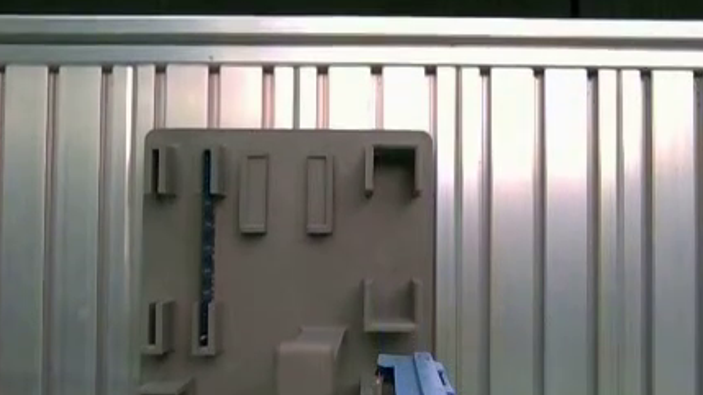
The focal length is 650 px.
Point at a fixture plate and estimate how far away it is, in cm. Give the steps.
Pixel: (289, 279)
Edges: (141, 281), (435, 281)
Apparent size = 435 - 141 = 294 px
Real size ~ 20.9 cm
Depth = focal length * real size / apparent size = 650 * 20.9 / 294 = 46.2 cm
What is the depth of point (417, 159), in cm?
43.6
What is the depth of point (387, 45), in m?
0.479
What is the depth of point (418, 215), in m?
0.465
